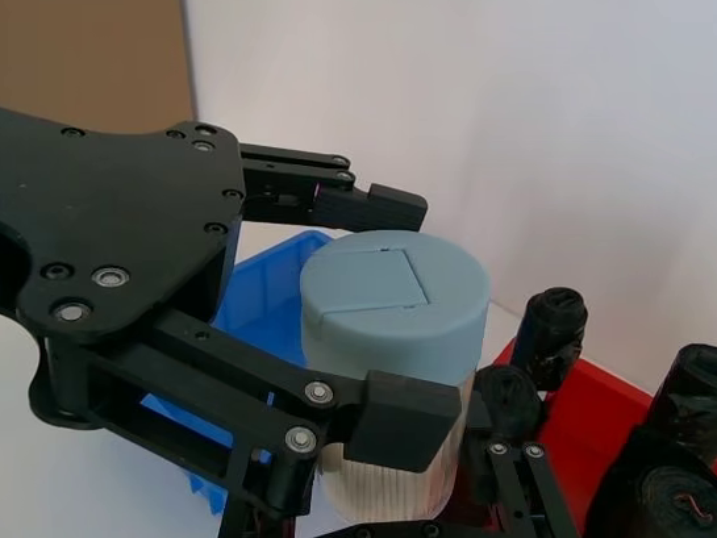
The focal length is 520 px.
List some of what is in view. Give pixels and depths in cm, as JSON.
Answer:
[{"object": "jar", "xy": [396, 334], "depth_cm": 9.5}]

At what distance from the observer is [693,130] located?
0.376 m

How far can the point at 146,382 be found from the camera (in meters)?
0.098

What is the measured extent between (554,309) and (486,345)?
0.211 metres

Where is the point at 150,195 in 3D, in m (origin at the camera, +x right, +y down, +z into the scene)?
(-0.053, -0.019, 0.132)

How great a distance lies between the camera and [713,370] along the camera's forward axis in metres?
0.285

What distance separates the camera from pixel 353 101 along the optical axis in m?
0.592

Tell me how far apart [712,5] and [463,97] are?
0.692ft

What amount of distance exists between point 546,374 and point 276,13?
0.515 m

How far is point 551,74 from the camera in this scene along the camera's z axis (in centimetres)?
42.9

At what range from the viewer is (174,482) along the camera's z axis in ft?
1.267

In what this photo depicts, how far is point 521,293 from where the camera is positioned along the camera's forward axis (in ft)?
1.798

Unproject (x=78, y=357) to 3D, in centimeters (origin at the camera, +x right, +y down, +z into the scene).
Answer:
(-5.2, 1.6, 9.7)

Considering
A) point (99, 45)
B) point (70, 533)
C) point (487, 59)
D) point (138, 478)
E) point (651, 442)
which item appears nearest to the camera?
point (651, 442)

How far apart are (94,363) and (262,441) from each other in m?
0.037

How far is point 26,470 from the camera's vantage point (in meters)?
0.390

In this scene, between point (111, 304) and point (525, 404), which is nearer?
point (111, 304)

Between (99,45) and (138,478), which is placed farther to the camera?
(99,45)
